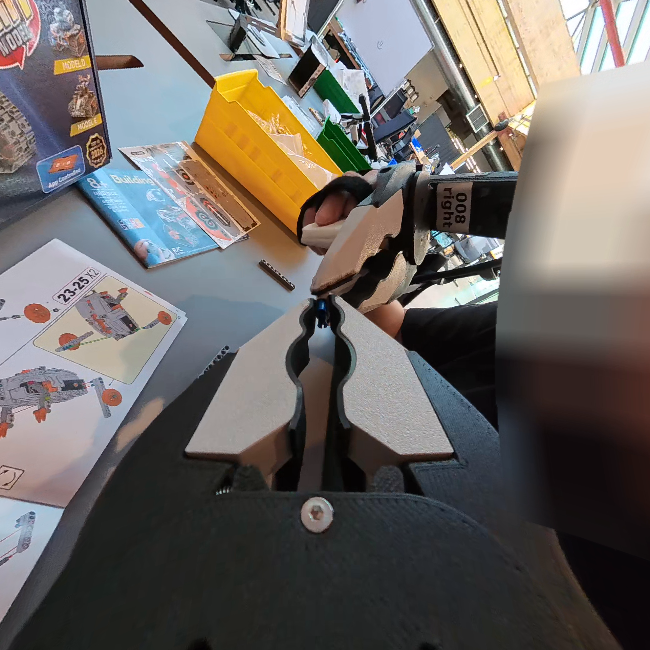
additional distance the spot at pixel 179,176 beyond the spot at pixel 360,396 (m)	0.317
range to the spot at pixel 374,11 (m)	2.705
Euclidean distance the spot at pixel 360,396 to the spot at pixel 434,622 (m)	0.046
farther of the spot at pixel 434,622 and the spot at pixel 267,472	spot at pixel 267,472
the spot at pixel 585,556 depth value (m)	0.224
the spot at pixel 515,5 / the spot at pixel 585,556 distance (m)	7.195
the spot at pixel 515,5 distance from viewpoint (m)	4.306
